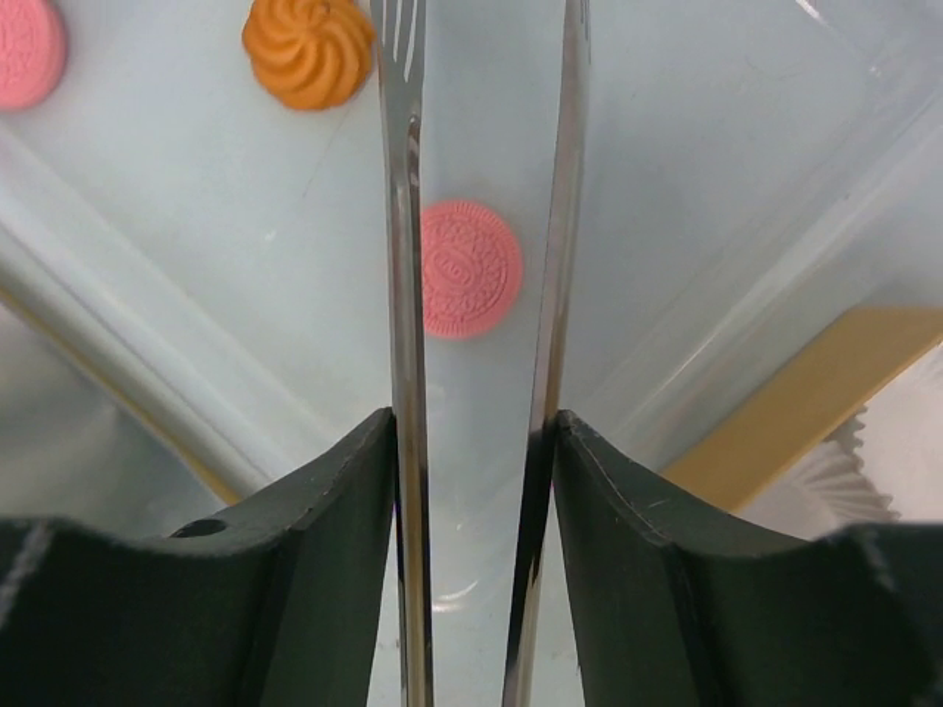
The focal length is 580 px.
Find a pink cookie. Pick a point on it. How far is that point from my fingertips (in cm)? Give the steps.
Where the fingertips would meet: at (473, 422), depth ≈ 14.9 cm
Pink cookie: at (469, 268), depth ≈ 19.1 cm
Ahead = object depth - fingertip depth = 19.1 - 14.9 = 4.2 cm
Right of the fingertips ≈ -0.2 cm
Down from the fingertips ≈ -4.6 cm
Straight-line distance = √(ahead² + right² + down²) = √(4.2² + (-0.2)² + (-4.6)²) = 6.2 cm
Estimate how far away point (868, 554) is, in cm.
3.4
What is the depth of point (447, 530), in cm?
20.5
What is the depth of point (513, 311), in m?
0.20
